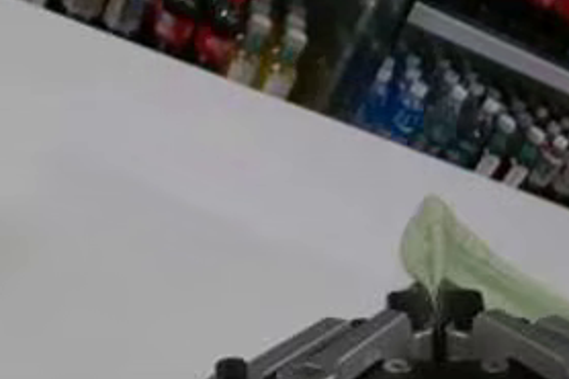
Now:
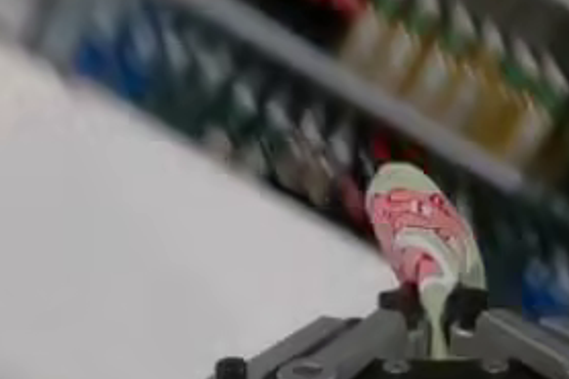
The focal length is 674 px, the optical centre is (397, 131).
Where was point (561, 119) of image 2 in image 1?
out of view
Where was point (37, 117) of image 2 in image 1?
out of view
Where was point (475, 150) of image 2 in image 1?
out of view
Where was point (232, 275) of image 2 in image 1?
out of view
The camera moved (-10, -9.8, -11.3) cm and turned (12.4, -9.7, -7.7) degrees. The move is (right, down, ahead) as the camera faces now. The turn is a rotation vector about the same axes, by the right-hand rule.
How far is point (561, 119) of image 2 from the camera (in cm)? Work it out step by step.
Same point in image 1: out of view, so can't triangulate
Depth by eye ≈ 130.9 cm
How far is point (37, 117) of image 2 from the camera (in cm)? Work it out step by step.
Same point in image 1: out of view, so can't triangulate
Depth by eye ≈ 50.0 cm
